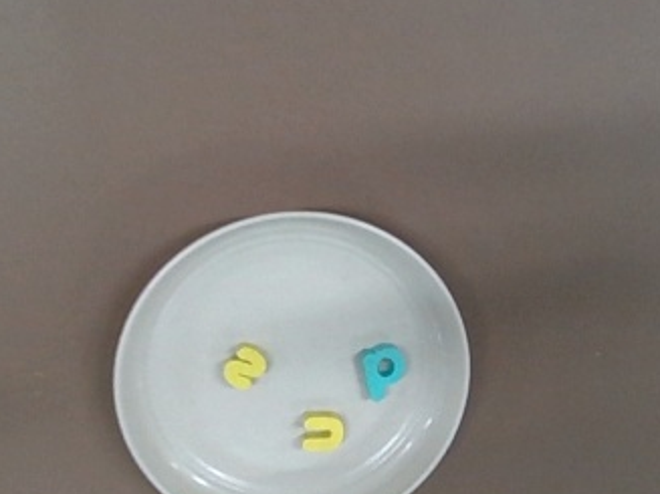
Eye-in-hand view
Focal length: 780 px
Operator: What's the z-distance of the beige plate at <184, 476> from the camera in mm? Roughly is fine. Write numbers in words.
Robot: four hundred forty-six millimetres
Operator: What distance is there between the beige plate at <184, 476> and the surface at <1, 79> in mm? Roughly is fine. Write numbers in words.
Robot: two hundred forty millimetres
Operator: how far is the surface at <188, 355> from the surface at <334, 142> in real life
Answer in mm. Roughly is fine. Write numbers in words.
Robot: one hundred forty-four millimetres
Operator: More than 910 millimetres between the camera and the surface at <146, 168>?
Robot: no
